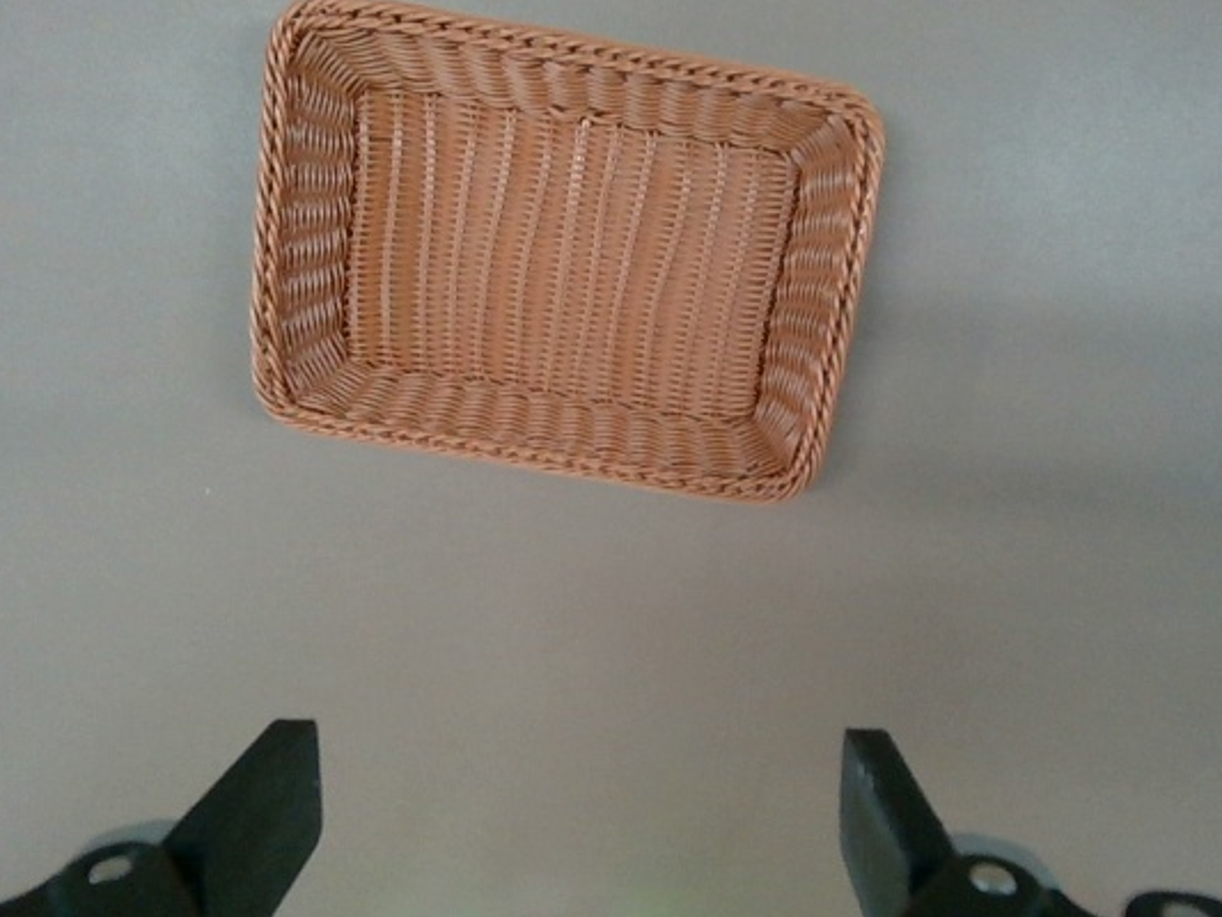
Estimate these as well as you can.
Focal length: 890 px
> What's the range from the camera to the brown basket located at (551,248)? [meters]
About 0.563 meters from the camera.
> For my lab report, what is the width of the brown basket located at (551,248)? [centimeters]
About 24.3 centimeters across.
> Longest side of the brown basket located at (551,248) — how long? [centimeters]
About 34.3 centimeters.
